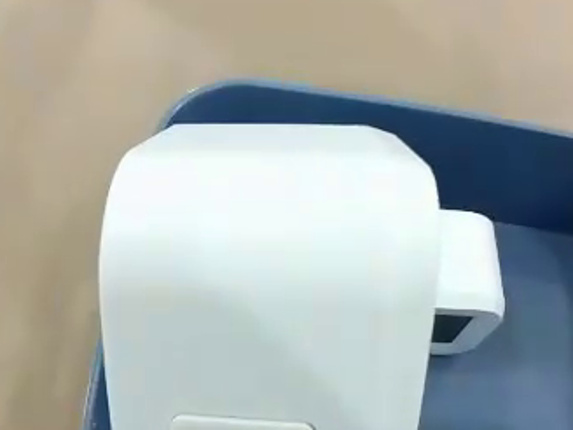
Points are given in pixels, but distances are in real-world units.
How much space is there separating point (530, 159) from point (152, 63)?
254 mm

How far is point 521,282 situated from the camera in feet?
1.111

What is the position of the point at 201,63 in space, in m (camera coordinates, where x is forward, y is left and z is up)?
(0.418, 0.057, 0.102)

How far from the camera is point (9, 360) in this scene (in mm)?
322

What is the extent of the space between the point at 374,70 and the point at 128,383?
0.361 metres

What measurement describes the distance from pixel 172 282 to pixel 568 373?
0.973 ft

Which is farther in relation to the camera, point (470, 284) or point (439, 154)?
point (439, 154)

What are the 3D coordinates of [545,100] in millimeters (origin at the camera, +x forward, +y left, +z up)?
(410, -178, 81)

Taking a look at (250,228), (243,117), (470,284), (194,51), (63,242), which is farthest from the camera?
(194,51)

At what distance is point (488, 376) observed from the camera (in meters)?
0.314

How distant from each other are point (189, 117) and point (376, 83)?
0.166 metres

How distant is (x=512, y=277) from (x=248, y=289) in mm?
292

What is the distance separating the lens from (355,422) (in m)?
0.085

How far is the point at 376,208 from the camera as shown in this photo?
82 mm

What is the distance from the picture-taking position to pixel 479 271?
0.262m

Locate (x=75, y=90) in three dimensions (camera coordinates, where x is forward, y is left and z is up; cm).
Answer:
(40.9, 14.2, 8.6)

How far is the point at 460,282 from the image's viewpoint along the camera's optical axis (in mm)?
260

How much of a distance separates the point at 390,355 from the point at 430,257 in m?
0.014

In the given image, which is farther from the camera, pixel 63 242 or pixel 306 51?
pixel 306 51

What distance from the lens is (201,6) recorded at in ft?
1.457

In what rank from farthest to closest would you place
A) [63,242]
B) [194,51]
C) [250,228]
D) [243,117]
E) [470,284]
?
[194,51] → [63,242] → [243,117] → [470,284] → [250,228]

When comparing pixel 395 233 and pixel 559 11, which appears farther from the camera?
pixel 559 11

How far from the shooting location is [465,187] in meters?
0.330
